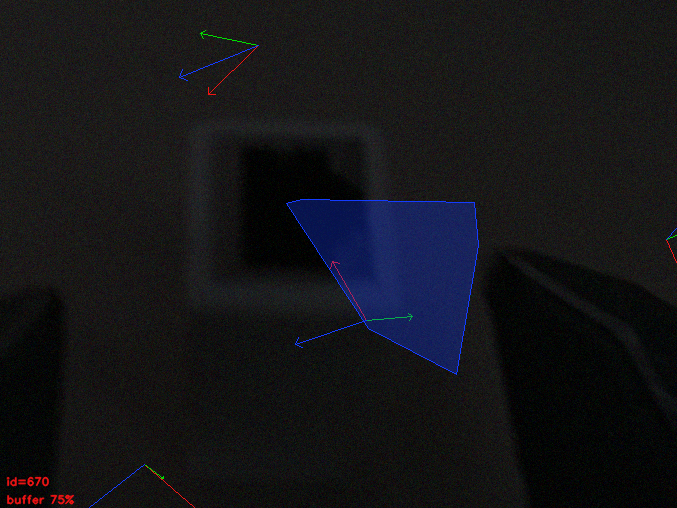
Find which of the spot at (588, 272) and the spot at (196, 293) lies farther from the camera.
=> the spot at (588, 272)
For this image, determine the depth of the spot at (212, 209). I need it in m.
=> 0.087m
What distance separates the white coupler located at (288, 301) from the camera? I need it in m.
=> 0.083m
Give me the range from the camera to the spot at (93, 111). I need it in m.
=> 0.133m
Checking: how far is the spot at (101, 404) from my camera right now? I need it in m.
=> 0.108m
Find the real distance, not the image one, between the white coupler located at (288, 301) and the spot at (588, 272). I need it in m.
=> 0.032m
